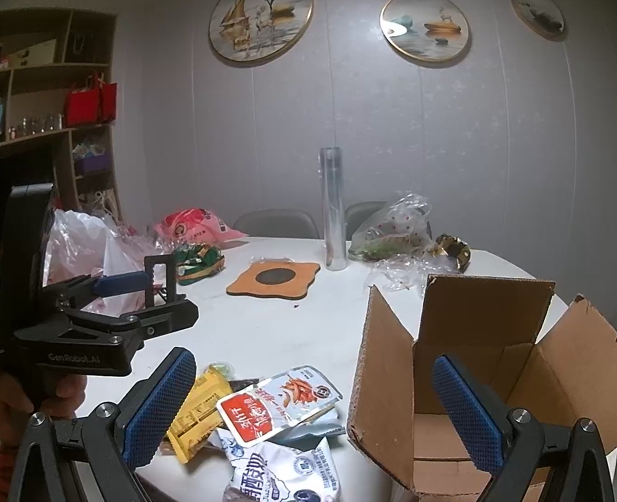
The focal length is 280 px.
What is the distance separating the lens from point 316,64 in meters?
1.110

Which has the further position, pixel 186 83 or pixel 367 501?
pixel 186 83

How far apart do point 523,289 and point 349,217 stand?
99.2cm

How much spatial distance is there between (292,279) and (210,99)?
1.222 meters

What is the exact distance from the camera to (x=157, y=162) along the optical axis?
1556mm

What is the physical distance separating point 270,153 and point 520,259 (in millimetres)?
1338

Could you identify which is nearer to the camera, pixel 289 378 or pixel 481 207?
pixel 289 378

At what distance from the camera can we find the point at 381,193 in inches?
48.57

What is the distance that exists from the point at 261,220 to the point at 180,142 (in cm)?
80.7

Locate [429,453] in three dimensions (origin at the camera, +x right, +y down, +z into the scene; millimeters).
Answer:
(125, 205, 215)

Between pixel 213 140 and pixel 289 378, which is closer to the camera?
pixel 289 378

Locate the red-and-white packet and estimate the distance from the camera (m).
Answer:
(276, 405), 0.254 m

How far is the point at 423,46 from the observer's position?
3.004ft

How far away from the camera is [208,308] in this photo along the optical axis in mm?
555

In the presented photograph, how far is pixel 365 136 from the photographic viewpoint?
1171mm

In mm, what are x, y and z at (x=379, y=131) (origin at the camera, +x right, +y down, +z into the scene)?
(312, -534, 1143)

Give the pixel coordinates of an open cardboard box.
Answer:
[476, 368]

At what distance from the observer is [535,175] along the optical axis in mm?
946

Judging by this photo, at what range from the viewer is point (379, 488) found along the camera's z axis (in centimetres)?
19.3
